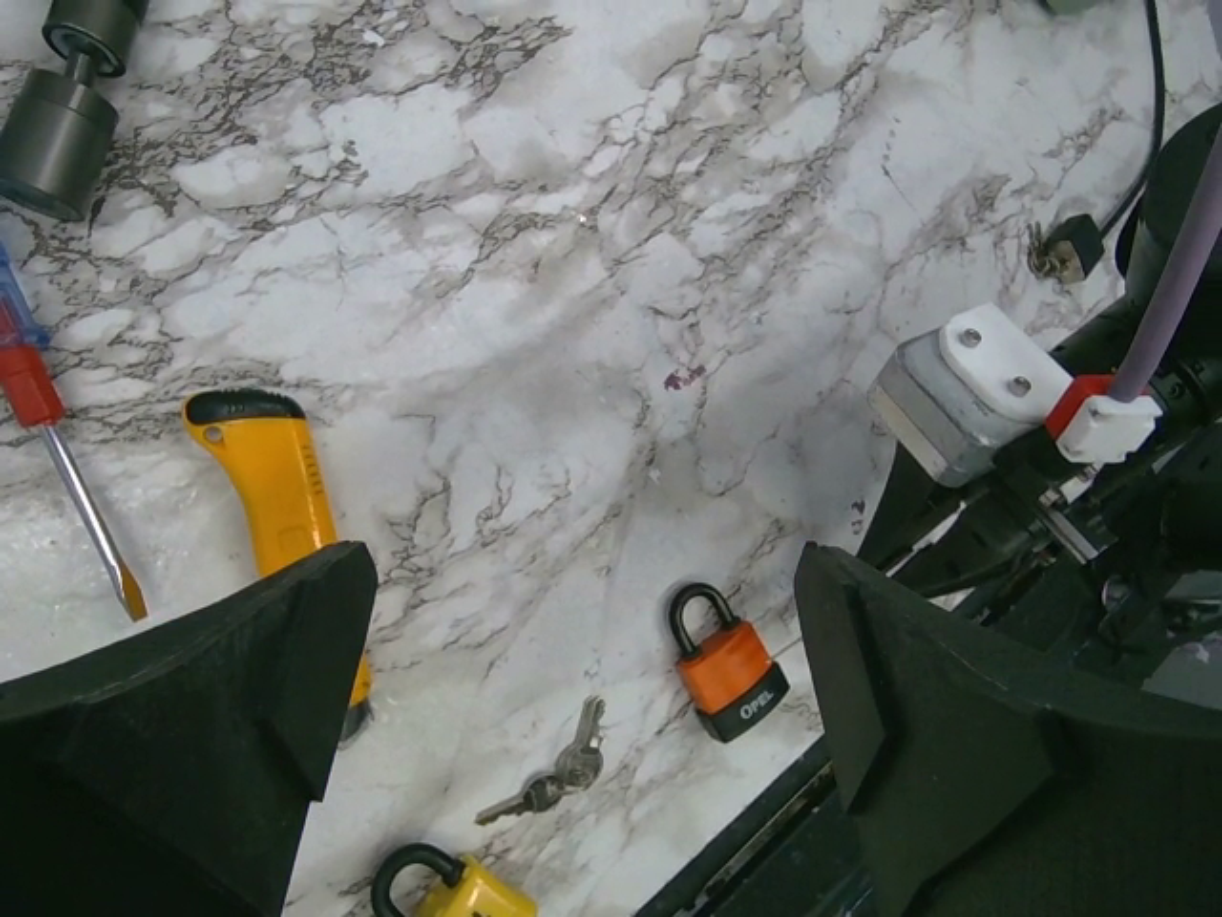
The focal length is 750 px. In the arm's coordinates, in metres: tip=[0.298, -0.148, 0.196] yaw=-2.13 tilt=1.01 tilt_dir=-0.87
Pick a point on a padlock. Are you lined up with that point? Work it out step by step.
Padlock: at (736, 682)
Going straight down, the gripper lands at: (409, 540)
Gap right in the picture ≈ 0.150 m
Gap up in the picture ≈ -0.069 m
Picture right, in the arm's axes = (cos(yaw), sin(yaw)) = (cos(-2.13), sin(-2.13)) = (-0.531, -0.848)
Picture up, in the arm's axes = (-sin(yaw), cos(yaw)) = (0.848, -0.531)
Move = gap right * picture right + gap up * picture up = 0.150 * (-0.531, -0.848) + (-0.069) * (0.848, -0.531) = (-0.138, -0.091) m
Target = tip + move = (0.298, -0.148) + (-0.138, -0.091) = (0.160, -0.239) m
Distance to move = sqrt((-0.138)^2 + (-0.091)^2) = 0.165 m
Lined up (within 0.02 m)? 0.165 >= 0.02, so no
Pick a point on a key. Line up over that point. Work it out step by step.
Key: at (545, 791)
Going straight down, the gripper lands at: (409, 540)
Gap right in the picture ≈ 0.062 m
Gap up in the picture ≈ -0.114 m
Picture right, in the arm's axes = (cos(yaw), sin(yaw)) = (cos(-2.13), sin(-2.13)) = (-0.531, -0.848)
Picture up, in the arm's axes = (-sin(yaw), cos(yaw)) = (0.848, -0.531)
Move = gap right * picture right + gap up * picture up = 0.062 * (-0.531, -0.848) + (-0.114) * (0.848, -0.531) = (-0.130, 0.008) m
Target = tip + move = (0.298, -0.148) + (-0.130, 0.008) = (0.168, -0.140) m
Distance to move = sqrt((-0.130)^2 + 0.008^2) = 0.130 m
Lined up before moving (within 0.02 m)? 0.130 >= 0.02, so no
